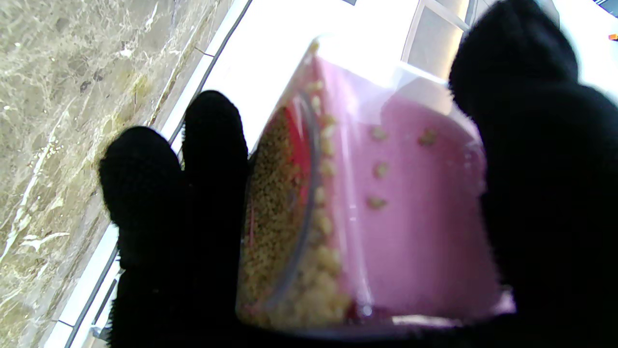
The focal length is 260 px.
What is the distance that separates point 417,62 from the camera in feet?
1.86

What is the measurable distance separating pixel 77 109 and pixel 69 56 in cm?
5.3

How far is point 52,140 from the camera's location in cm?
21.9

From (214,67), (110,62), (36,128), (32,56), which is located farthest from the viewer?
(214,67)

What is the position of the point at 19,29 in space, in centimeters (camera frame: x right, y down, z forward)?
(-16.8, -8.6, 15.3)

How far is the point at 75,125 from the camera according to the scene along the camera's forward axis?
0.24 metres

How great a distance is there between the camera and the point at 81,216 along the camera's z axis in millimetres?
317

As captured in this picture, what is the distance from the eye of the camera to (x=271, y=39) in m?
0.53

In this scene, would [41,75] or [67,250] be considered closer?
[41,75]

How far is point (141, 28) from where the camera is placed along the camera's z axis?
27.5 centimetres

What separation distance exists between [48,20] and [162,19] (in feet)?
0.53

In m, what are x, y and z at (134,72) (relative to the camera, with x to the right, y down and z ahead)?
(-0.188, -0.114, 0.298)

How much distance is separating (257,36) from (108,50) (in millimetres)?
346

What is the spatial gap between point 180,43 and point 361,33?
14.30 inches

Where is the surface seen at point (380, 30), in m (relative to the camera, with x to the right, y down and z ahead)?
(0.172, -0.304, 0.561)

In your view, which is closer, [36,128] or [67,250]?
[36,128]

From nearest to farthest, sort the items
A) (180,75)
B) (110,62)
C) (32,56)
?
(32,56)
(110,62)
(180,75)

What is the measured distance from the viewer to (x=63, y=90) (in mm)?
208

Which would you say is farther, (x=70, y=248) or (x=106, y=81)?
(x=70, y=248)

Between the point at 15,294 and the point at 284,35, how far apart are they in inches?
21.51

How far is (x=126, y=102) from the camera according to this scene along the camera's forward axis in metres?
0.31

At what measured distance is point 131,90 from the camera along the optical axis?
307 millimetres

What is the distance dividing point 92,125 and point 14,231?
0.11 meters
